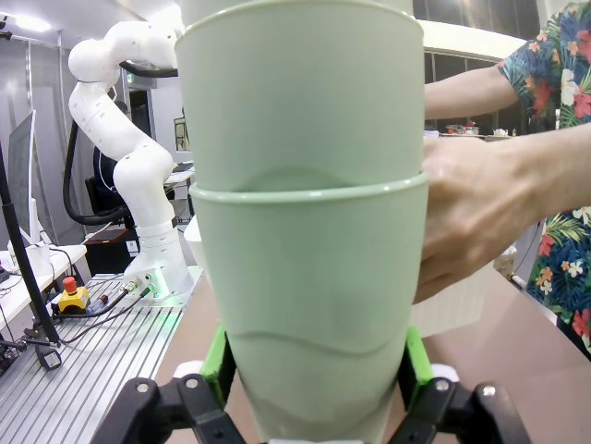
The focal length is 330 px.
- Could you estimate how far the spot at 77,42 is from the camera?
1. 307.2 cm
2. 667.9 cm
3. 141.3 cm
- 1
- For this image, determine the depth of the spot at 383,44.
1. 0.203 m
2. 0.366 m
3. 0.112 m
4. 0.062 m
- 4
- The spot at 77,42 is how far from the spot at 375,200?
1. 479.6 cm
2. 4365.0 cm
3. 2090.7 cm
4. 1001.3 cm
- 1
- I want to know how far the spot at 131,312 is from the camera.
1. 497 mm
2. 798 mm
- 2
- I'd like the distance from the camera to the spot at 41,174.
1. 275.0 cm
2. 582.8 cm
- 1
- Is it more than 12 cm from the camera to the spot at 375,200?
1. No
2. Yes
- 1
